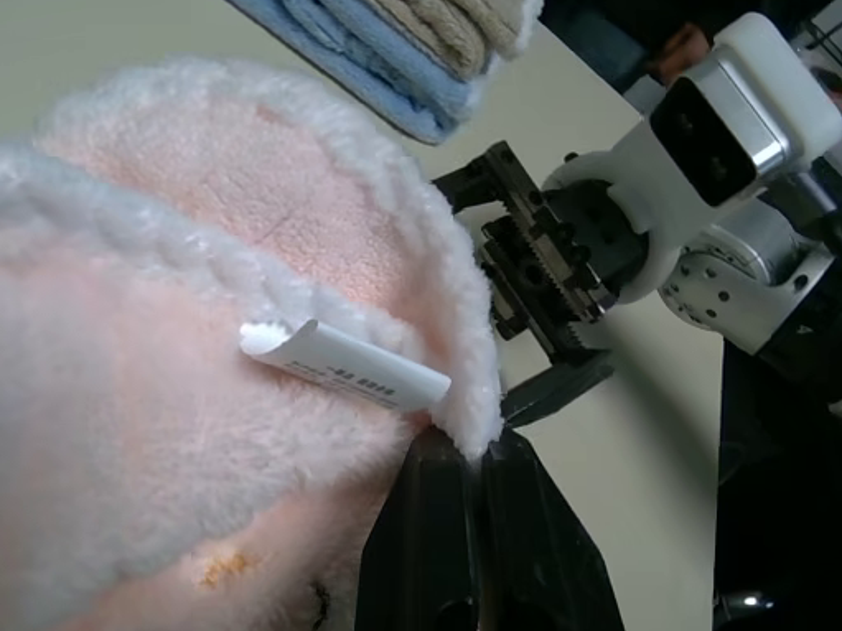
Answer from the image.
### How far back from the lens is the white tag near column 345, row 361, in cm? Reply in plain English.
From the lens, the white tag near column 345, row 361 is about 15.5 centimeters away.

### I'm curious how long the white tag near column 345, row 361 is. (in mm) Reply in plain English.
Measured end to end, the white tag near column 345, row 361 is approximately 51 millimeters.

